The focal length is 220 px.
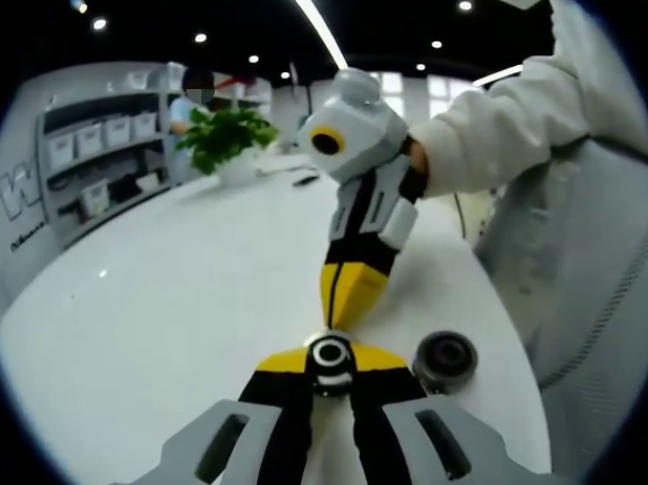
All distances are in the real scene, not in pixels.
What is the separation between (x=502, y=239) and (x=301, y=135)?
0.825ft

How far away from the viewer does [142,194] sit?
1607mm

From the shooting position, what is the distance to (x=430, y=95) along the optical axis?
3.806m

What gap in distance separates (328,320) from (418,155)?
14.8 cm

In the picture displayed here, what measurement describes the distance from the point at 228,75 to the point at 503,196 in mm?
4563

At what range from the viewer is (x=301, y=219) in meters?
0.373

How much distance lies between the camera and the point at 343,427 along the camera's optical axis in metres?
0.090

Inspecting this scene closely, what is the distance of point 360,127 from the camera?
142 mm

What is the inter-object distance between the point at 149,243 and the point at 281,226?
285 millimetres

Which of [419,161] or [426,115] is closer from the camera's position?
[419,161]

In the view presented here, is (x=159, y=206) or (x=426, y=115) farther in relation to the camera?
(x=426, y=115)

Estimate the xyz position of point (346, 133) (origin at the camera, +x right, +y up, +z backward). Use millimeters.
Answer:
(16, 80, -150)

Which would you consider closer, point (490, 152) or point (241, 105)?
point (490, 152)

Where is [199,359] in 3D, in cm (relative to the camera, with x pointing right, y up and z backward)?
(-9.5, -8.8, -13.3)

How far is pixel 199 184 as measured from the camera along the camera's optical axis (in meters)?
0.963

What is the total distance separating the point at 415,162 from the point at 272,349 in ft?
0.592

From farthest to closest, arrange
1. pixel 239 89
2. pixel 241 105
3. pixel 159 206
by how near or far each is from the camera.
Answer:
pixel 241 105 > pixel 239 89 > pixel 159 206

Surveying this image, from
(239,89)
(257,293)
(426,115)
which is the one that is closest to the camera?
(257,293)

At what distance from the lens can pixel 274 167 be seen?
104.7 cm

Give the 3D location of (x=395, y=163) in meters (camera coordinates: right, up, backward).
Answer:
(0.053, 0.058, -0.152)

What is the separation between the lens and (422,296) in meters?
0.182

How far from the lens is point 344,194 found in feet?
0.658
